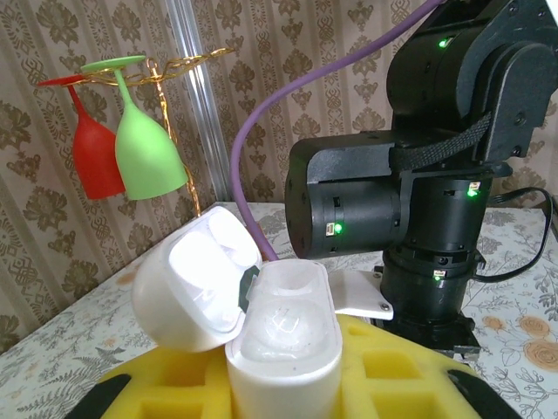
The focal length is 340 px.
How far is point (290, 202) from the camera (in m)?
0.218
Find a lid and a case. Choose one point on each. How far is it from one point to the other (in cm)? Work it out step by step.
Lid: at (196, 279), depth ≈ 6.4 cm
Case: at (283, 336), depth ≈ 6.1 cm
Offset in the image plane ≈ 1.9 cm
Depth offset = 6.4 - 6.1 = 0.3 cm
Total distance = √(offset in the image plane² + depth offset²) = √(1.9² + 0.3²) = 1.9 cm
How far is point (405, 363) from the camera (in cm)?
6.7
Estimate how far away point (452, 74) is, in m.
0.170
